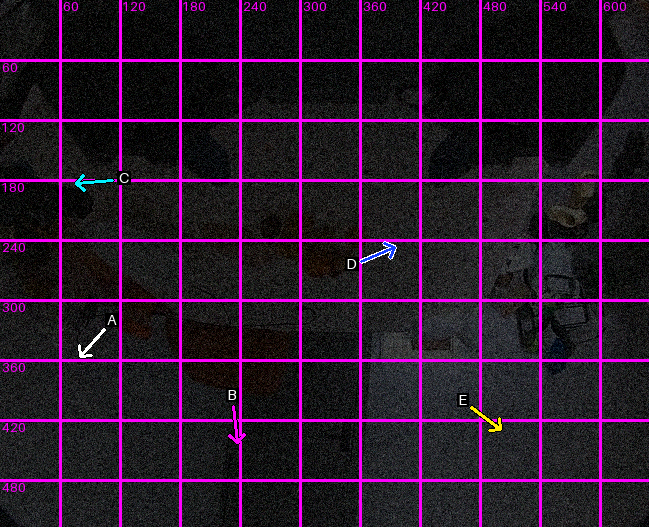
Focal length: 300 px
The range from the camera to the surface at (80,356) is 0.791 meters.
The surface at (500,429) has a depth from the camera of 1.390 meters.
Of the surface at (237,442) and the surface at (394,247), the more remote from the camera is the surface at (237,442).
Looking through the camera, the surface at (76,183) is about 0.320 meters away.
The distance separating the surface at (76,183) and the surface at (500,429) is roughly 2.131 meters.
